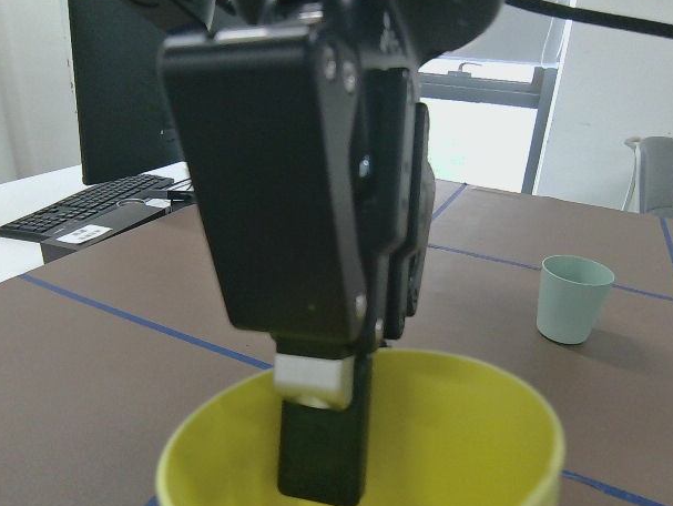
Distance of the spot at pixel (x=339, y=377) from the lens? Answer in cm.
13.7 centimeters.

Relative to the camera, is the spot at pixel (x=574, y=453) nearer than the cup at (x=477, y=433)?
No.

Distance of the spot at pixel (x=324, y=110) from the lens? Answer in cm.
9.6 centimeters.

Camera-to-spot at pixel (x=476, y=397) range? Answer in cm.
15.2 centimeters.

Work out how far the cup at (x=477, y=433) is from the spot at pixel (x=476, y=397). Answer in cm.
1.1 centimeters.

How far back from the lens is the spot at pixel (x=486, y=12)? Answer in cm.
13.3 centimeters.

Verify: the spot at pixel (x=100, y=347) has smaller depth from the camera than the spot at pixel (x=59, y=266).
Yes.

